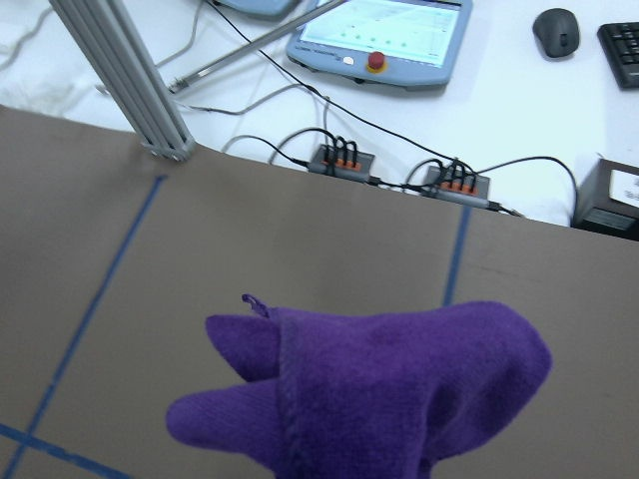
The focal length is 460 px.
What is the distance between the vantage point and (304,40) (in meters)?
0.832

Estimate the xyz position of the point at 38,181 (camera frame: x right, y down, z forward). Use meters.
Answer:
(-0.396, -0.080, 0.647)

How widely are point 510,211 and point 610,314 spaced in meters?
0.206

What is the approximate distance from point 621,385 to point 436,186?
0.320 meters

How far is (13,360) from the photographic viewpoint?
1.740ft

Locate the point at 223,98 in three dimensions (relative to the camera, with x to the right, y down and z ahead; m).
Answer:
(-0.175, -0.251, 0.828)

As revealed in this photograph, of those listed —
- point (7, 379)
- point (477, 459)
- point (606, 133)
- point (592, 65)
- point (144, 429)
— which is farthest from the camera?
point (592, 65)

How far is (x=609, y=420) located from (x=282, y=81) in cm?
69.5

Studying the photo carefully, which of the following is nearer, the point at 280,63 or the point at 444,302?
the point at 444,302

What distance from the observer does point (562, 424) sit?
0.449 metres

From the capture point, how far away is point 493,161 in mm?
706

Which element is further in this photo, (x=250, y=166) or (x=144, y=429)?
(x=250, y=166)

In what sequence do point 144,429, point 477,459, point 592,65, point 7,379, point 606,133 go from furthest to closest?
1. point 592,65
2. point 606,133
3. point 7,379
4. point 144,429
5. point 477,459

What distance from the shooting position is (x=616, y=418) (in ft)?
1.467

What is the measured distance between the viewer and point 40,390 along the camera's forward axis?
512 millimetres

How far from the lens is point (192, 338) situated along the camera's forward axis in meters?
0.523

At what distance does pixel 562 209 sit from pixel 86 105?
32.49 inches

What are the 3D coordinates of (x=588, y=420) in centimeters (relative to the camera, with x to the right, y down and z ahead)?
(26.1, 17.8, 44.9)

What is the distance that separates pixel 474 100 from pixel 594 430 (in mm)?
525

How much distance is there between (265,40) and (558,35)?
507 millimetres

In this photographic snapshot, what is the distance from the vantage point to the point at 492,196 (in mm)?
678

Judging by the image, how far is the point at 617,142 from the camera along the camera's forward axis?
70.3 centimetres

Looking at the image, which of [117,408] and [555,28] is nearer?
[117,408]
